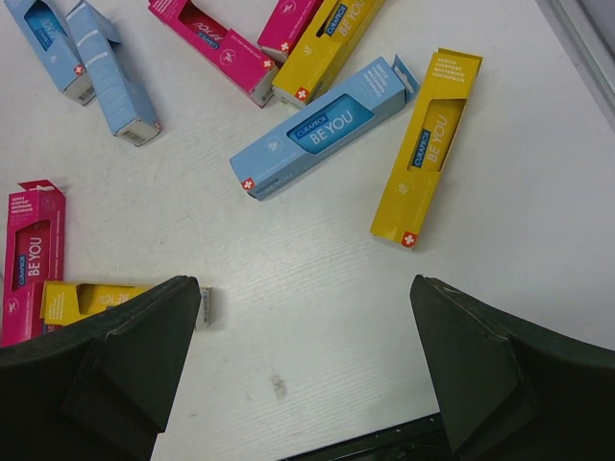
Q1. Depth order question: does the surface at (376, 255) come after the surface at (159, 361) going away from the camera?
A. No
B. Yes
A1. B

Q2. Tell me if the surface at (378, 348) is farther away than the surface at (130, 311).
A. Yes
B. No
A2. A

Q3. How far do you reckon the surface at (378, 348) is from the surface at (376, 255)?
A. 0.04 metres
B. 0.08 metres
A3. B

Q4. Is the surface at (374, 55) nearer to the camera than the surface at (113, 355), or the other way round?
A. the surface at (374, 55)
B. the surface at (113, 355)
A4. B

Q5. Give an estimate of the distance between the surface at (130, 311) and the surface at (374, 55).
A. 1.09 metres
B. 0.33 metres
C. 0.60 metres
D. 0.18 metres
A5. B

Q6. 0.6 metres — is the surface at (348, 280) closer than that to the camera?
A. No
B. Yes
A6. B

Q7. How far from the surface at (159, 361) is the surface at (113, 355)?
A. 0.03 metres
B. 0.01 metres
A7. A

